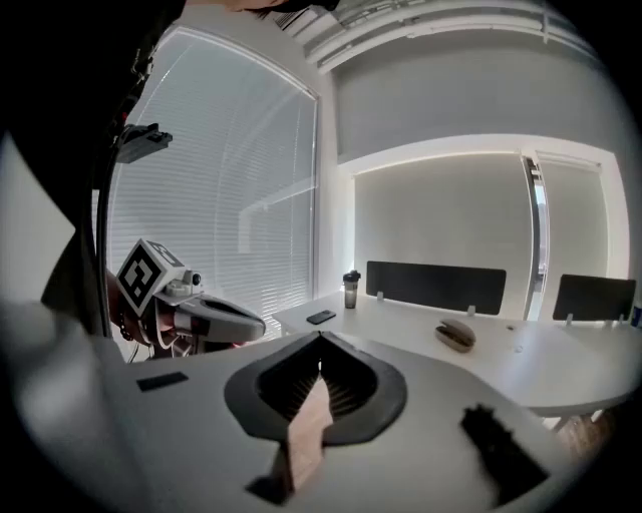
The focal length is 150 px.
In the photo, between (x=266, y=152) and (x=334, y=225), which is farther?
(x=334, y=225)

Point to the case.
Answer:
(456,334)

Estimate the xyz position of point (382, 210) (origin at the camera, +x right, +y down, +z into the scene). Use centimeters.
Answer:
(45.5, -33.0, 107.7)

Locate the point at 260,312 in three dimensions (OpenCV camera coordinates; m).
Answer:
(-0.336, 0.313, 0.753)

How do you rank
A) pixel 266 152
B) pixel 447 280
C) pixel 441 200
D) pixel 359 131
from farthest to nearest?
1. pixel 359 131
2. pixel 441 200
3. pixel 266 152
4. pixel 447 280

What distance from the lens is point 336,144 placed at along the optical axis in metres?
1.126

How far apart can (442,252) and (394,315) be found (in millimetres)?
528

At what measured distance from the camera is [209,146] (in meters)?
0.512

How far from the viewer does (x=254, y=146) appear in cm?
66.9

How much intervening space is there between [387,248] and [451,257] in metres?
0.437

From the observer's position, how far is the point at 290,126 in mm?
814

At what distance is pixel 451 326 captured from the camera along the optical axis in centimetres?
43.9

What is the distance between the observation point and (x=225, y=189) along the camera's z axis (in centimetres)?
60.1

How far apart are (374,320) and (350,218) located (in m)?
0.848

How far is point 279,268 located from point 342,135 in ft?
4.072

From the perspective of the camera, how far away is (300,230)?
36.64 inches

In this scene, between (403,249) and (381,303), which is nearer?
(381,303)

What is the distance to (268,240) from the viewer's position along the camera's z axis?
77.9cm
